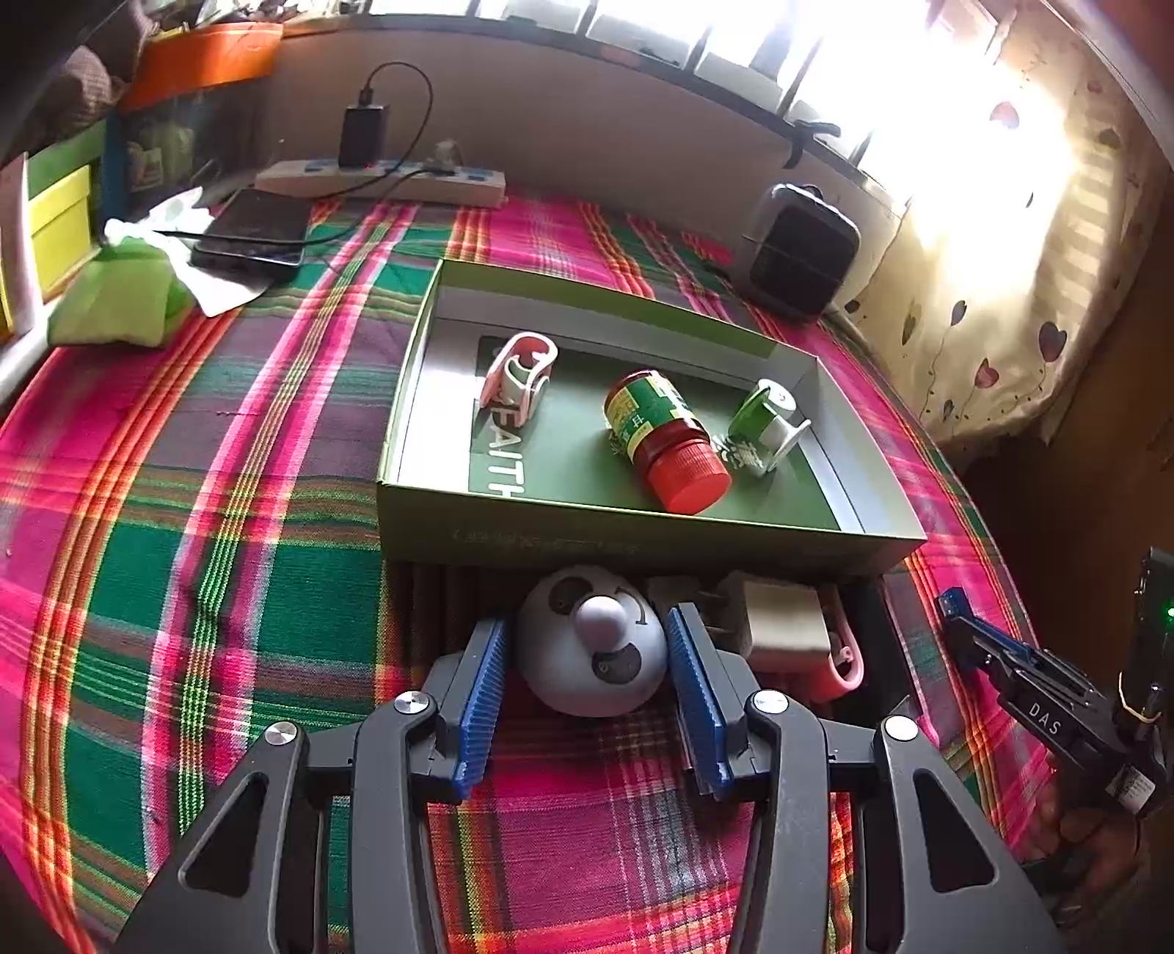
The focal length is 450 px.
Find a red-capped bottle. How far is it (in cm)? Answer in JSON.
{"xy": [664, 439], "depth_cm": 16.9}
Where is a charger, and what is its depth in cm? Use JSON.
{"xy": [781, 616], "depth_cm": 14.1}
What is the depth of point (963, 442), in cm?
52.1
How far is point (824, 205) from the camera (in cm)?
33.2
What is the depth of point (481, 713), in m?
0.083
